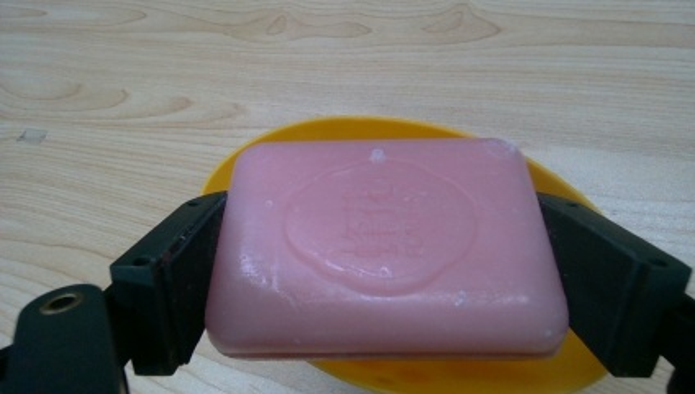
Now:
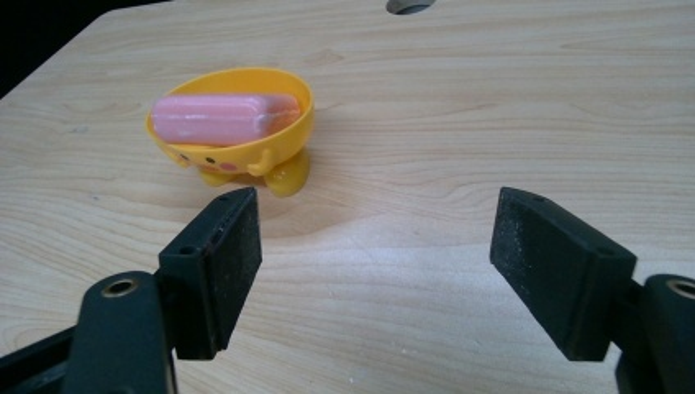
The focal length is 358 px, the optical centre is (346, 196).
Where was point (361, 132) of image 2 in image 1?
hidden
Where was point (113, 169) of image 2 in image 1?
[115, 236]
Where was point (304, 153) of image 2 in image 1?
hidden
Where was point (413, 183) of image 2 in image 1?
out of view
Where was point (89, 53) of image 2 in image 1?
out of view
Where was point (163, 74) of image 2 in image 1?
[151, 29]
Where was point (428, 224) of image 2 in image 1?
out of view
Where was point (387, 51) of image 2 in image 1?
[593, 23]
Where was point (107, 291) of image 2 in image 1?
on the gripper
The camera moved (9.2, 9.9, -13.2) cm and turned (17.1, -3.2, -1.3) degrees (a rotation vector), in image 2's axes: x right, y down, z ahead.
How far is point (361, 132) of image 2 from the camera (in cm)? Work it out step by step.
Same point in image 1: hidden, so can't triangulate
Estimated depth ~ 25.7 cm
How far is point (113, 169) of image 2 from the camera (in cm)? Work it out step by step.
Same point in image 1: (115, 236)
Lens distortion: small
With the camera's turn undone = (115, 236) rotated by (-17.1, 3.2, 1.3) degrees = (124, 342)
Disparity in y = 342 - 169 = 173 px
Pixels from centre = 342 - 196 = 146 px
Depth = (focal length * move down - pixels from centre * move ahead) / disparity = (358 * 9.9 - 146 * (-13.2)) / 173 = (3544.2 - (-1927.2)) / 173 = 5471.4 / 173 = 31.6 cm
